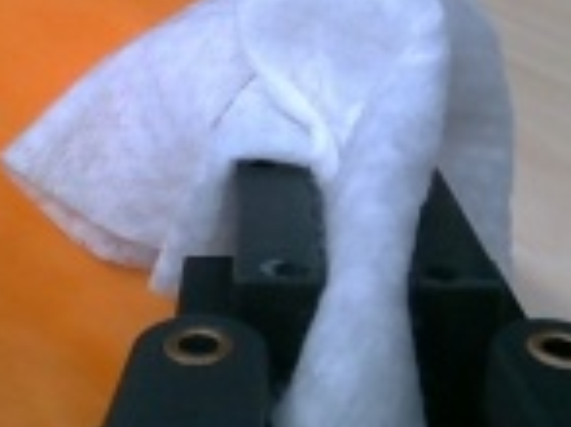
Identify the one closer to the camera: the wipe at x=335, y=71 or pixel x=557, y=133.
The wipe at x=335, y=71.
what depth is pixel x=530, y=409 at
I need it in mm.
64 millimetres.
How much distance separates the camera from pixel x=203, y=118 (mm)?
96 millimetres.
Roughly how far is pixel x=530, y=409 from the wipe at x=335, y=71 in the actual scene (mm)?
42 millimetres.
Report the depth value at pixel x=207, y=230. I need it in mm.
95 millimetres.
